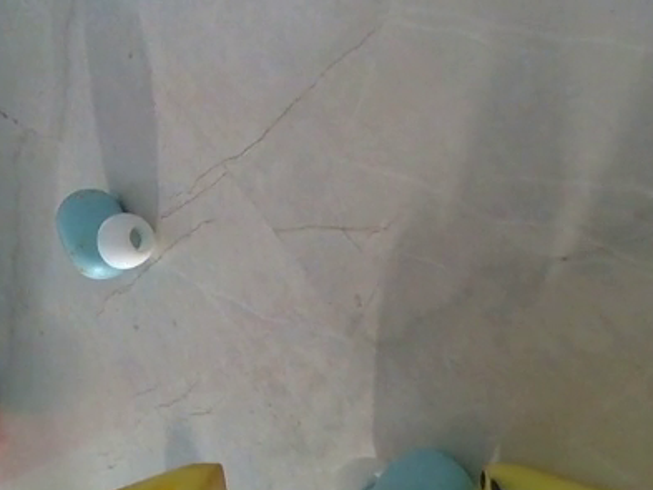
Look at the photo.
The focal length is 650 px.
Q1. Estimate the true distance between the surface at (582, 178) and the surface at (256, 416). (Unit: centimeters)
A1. 8.8 centimeters

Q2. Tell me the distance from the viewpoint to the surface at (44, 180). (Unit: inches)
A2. 7.5 inches

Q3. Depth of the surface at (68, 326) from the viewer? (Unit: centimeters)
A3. 20.5 centimeters

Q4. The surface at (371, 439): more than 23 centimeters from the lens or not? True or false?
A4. false

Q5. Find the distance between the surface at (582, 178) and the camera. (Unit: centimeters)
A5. 7.3 centimeters

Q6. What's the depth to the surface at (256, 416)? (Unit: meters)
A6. 0.136 meters

